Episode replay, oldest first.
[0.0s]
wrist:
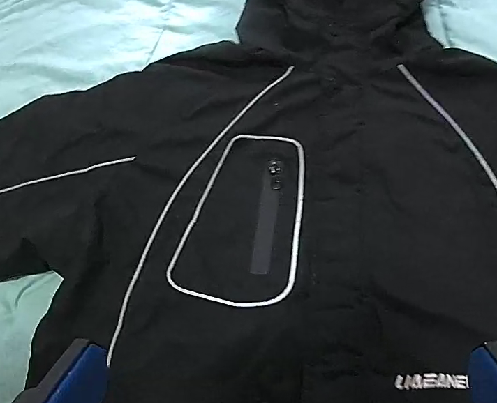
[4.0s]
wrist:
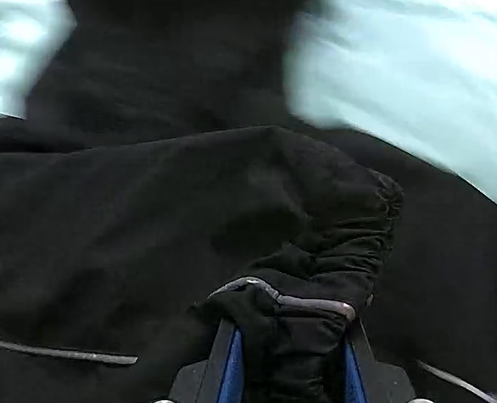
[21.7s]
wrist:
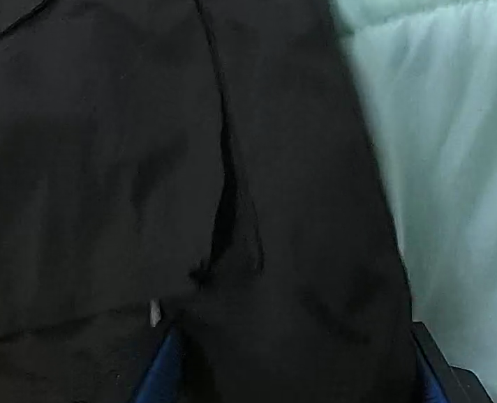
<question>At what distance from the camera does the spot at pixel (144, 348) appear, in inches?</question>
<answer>3.9</answer>
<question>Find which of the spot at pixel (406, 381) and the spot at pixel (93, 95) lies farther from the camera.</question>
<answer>spot at pixel (93, 95)</answer>
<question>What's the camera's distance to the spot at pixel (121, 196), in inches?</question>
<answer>5.4</answer>
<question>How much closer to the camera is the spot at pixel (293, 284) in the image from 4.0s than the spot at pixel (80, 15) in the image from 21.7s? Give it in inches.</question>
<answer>1.8</answer>
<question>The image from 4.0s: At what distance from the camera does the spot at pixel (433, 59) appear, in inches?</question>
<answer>13.1</answer>
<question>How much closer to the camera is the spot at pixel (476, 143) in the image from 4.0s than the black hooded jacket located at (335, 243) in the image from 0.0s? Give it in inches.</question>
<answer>2.6</answer>
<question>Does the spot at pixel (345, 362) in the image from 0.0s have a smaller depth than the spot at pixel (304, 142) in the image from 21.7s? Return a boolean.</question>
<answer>False</answer>
